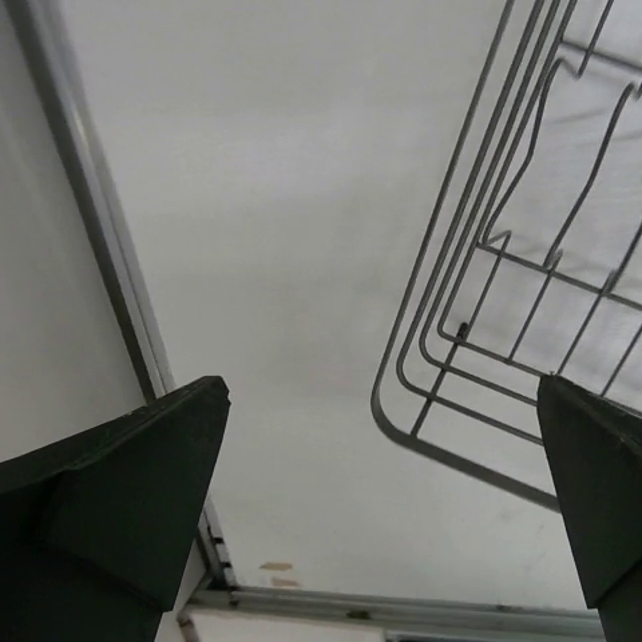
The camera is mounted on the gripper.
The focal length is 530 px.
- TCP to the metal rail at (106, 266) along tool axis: 22 cm
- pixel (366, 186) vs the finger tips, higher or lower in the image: higher
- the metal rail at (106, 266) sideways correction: 23 cm left
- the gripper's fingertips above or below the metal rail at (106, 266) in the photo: below
